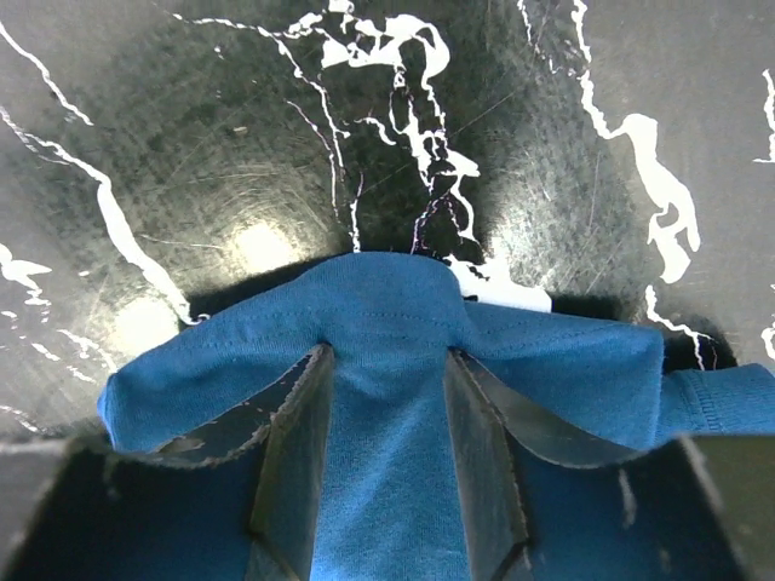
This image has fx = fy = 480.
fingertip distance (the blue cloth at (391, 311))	2.1 cm
